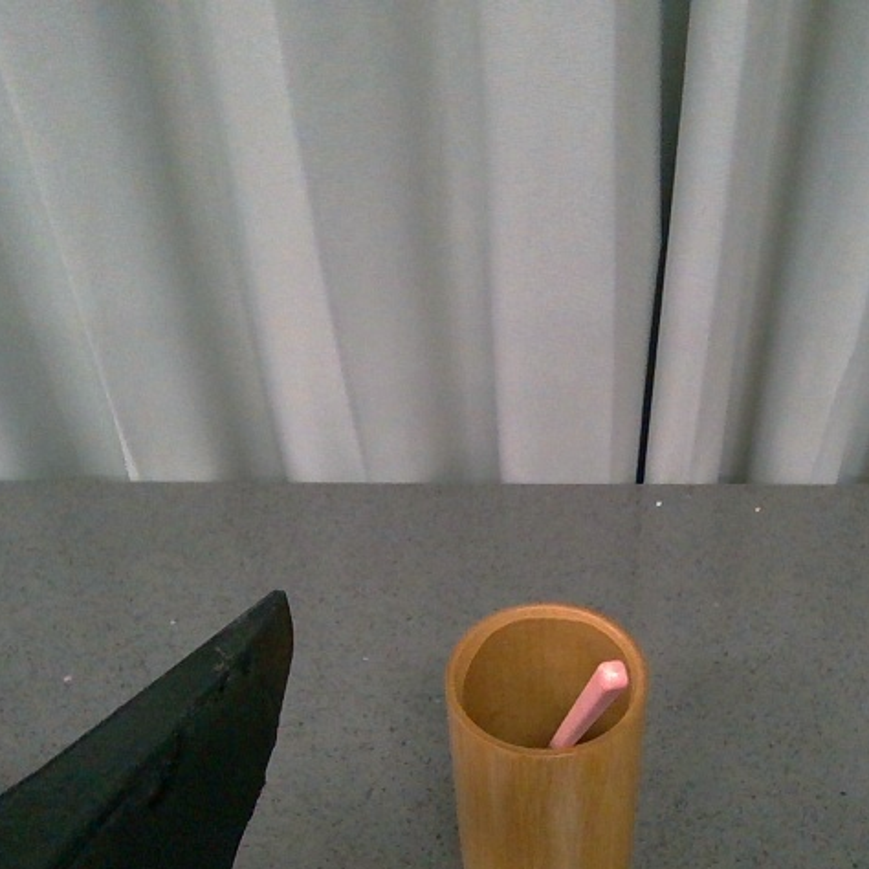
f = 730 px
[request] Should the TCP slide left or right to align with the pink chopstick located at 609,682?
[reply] Right
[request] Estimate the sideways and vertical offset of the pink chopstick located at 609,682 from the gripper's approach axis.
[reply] 1.7 cm right, 8.4 cm down
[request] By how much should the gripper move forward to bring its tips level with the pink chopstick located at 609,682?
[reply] 6.4 cm
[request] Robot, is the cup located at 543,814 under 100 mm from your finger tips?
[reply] No
